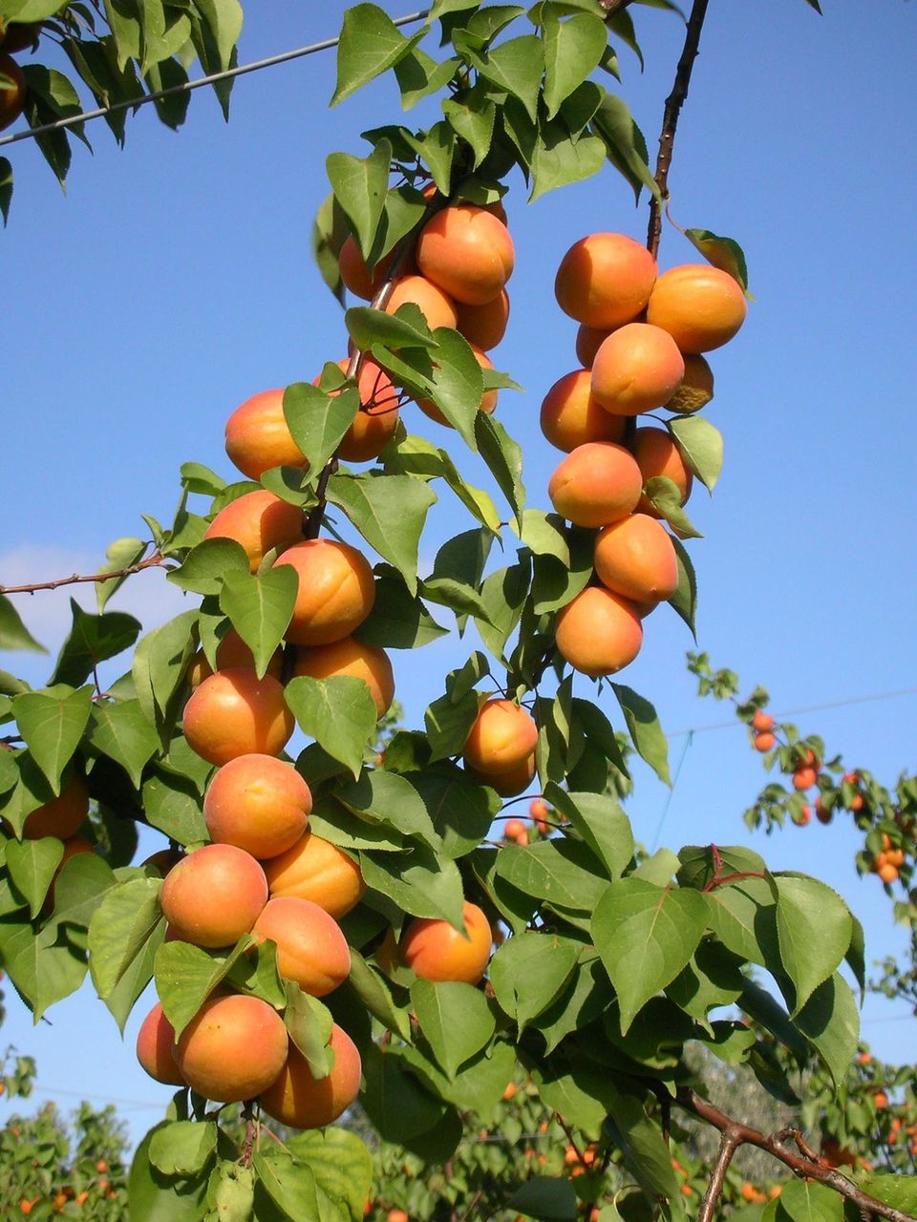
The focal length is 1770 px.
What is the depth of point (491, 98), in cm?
86.9
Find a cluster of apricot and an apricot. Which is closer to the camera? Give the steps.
Cluster of apricot: at (603, 435), depth ≈ 94.0 cm
Apricot: at (232, 1048), depth ≈ 68.8 cm
Compare the depths: 68.8 < 94.0
Closer to the camera: apricot
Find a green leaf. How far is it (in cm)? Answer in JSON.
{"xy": [646, 938], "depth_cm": 79.9}
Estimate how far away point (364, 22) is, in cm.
83.1
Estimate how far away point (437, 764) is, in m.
0.914
